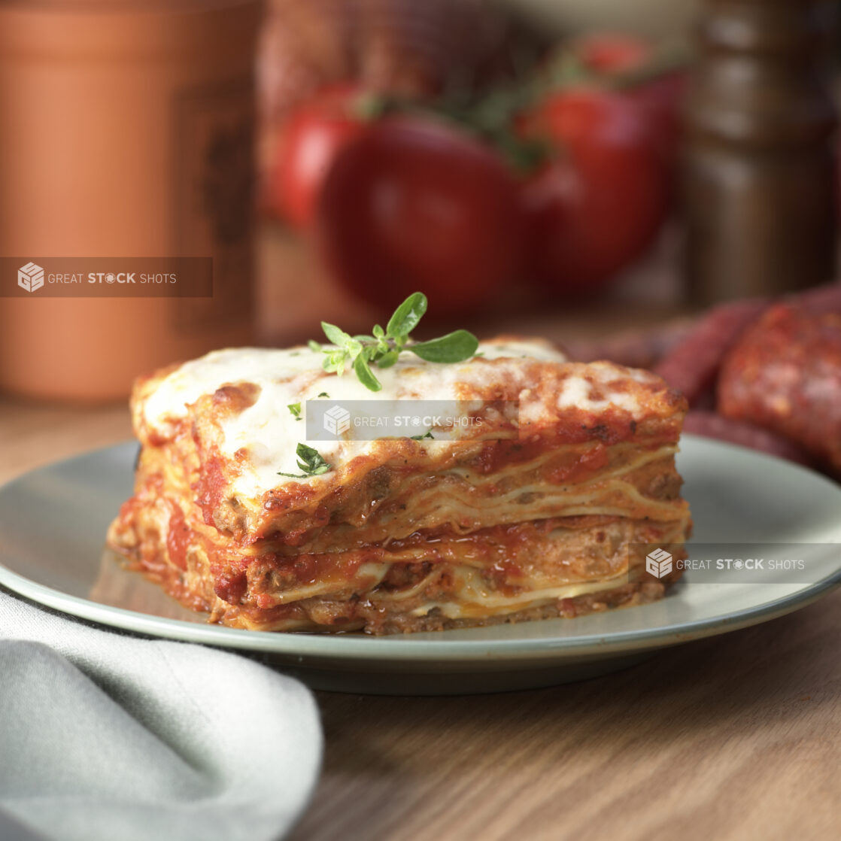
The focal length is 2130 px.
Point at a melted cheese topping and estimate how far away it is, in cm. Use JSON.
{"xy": [311, 382], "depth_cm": 44.3}
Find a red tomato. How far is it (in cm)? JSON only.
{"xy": [592, 191], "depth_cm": 80.4}
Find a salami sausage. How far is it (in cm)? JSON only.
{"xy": [742, 435], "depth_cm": 56.5}
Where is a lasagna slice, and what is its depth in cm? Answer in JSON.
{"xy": [402, 493], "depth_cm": 43.7}
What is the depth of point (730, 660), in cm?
46.1
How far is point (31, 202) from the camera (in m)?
0.65
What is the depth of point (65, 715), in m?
0.41
